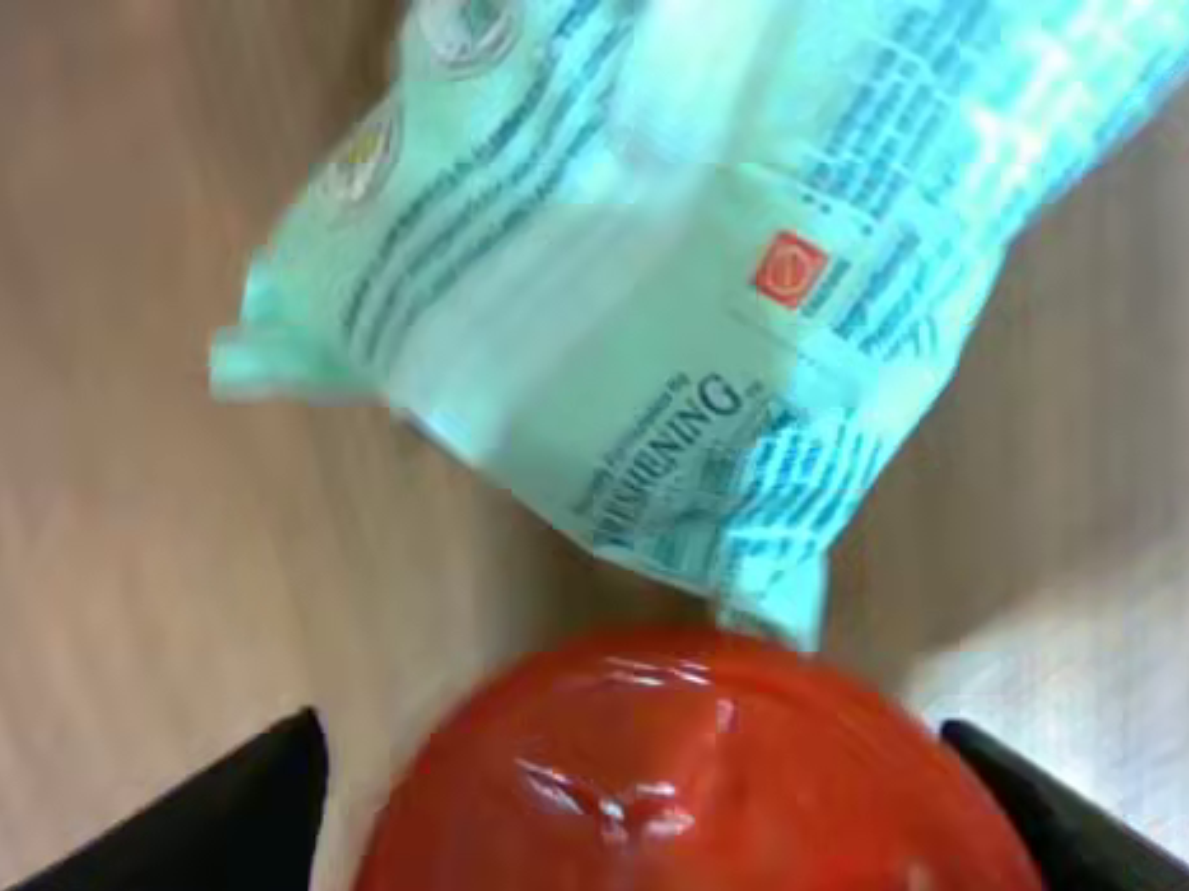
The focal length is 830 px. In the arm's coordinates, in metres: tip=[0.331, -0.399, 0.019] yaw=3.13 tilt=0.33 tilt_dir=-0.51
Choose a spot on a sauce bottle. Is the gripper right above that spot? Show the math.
Sauce bottle: at (673, 790)
Going straight down, the gripper lands at: (624, 758)
Gap right in the image ≈ 0.009 m
Gap up in the image ≈ 0.007 m, after correcting for the viewing angle (in raw pixels, the point is below the landing spot)
Image right, in the arm's axes = (cos(yaw), sin(yaw)) = (cos(3.13), sin(3.13)) = (-1.000, 0.012)
Image up, in the arm's axes = (-sin(yaw), cos(yaw)) = (-0.012, -1.000)
Move = gap right × image right + gap up × image up = 0.009 × (-1.000, 0.012) + 0.007 × (-0.012, -1.000) = (-0.009, -0.007) m
Target = tip + move = (0.331, -0.399) + (-0.009, -0.007) = (0.322, -0.406) m
Distance to move = √((-0.009)² + (-0.007)²) = 0.011 m
Lined up (within 0.02 m)? 0.011 < 0.02, so yes
